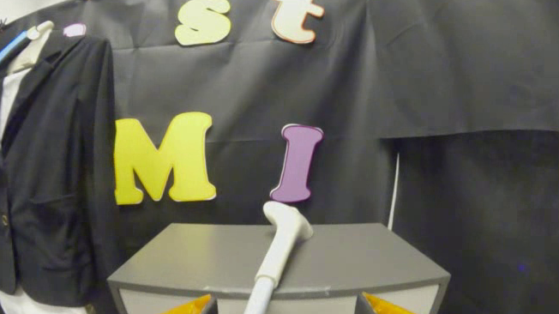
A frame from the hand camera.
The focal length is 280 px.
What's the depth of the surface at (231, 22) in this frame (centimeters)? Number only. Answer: 85
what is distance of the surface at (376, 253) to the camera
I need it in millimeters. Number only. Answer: 432
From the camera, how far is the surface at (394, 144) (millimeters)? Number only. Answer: 882
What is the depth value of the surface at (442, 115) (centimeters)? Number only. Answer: 55
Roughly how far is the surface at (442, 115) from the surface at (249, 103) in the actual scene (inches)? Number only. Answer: 22
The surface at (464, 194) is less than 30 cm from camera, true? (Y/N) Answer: N
